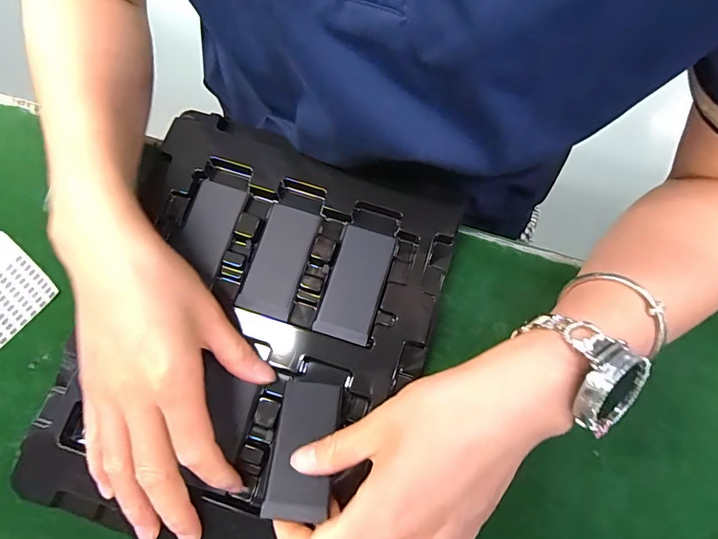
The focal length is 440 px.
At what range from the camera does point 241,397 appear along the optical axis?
274 millimetres

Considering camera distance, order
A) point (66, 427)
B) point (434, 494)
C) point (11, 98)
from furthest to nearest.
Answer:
point (11, 98) → point (66, 427) → point (434, 494)

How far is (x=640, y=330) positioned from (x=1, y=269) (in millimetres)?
407

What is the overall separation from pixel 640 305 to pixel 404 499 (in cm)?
15.8

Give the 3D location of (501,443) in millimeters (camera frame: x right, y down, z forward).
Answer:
(67, 82, 209)

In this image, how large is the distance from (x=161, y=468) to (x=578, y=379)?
8.50 inches

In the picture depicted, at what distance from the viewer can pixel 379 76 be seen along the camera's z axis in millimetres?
222

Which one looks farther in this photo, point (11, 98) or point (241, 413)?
point (11, 98)

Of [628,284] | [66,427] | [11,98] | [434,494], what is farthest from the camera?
[11,98]

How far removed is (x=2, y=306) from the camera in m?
0.30

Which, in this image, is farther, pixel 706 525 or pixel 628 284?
pixel 706 525

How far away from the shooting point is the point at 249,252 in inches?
11.89

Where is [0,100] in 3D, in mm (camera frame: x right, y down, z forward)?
(-283, -133, 342)

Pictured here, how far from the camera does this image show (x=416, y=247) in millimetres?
299

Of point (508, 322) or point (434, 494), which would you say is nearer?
point (434, 494)

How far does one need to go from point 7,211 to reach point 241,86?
0.19 m

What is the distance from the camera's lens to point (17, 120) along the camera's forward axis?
338 mm

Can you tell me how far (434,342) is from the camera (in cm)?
29.4

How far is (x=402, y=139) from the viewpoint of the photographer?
10.18 inches

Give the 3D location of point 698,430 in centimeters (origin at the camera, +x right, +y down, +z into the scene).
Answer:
(21.8, 10.4, 28.8)

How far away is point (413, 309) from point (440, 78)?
14.0 cm

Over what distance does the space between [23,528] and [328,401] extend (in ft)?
0.65

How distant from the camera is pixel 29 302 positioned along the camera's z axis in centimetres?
30.0
